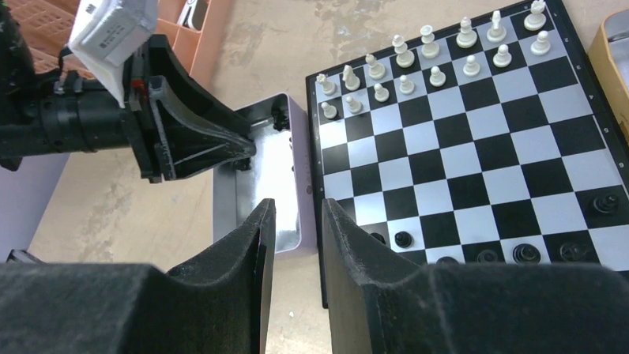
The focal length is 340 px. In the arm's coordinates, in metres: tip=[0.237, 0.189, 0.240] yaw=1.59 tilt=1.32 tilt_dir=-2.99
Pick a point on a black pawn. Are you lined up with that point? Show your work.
Black pawn: at (526, 254)
Spot straight below the gripper: (406, 263)
Error right in the picture: about 0.099 m
Error up in the picture: about -0.001 m
Picture right, in the arm's axes = (cos(yaw), sin(yaw)) = (cos(1.59), sin(1.59)) = (-0.019, 1.000)
Picture up, in the arm's axes = (-sin(yaw), cos(yaw)) = (-1.000, -0.019)
Move = error right * picture right + error up * picture up = 0.099 * (-0.019, 1.000) + (-0.001) * (-1.000, -0.019) = (-0.001, 0.099) m
Goal = tip + move = (0.237, 0.189) + (-0.001, 0.099) = (0.236, 0.288) m
Length of the move = sqrt((-0.001)^2 + 0.099^2) = 0.099 m
Lined up (within 0.02 m)? 0.099 >= 0.02, so no
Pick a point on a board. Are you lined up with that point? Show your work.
Board: at (473, 164)
Spot straight below the gripper: (406, 263)
Error right in the picture: about 0.074 m
Error up in the picture: about 0.086 m
Picture right, in the arm's axes = (cos(yaw), sin(yaw)) = (cos(1.59), sin(1.59)) = (-0.019, 1.000)
Picture up, in the arm's axes = (-sin(yaw), cos(yaw)) = (-1.000, -0.019)
Move = error right * picture right + error up * picture up = 0.074 * (-0.019, 1.000) + 0.086 * (-1.000, -0.019) = (-0.087, 0.072) m
Goal = tip + move = (0.237, 0.189) + (-0.087, 0.072) = (0.150, 0.261) m
Length of the move = sqrt((-0.087)^2 + 0.072^2) = 0.113 m
Lined up (within 0.02 m)? 0.113 >= 0.02, so no
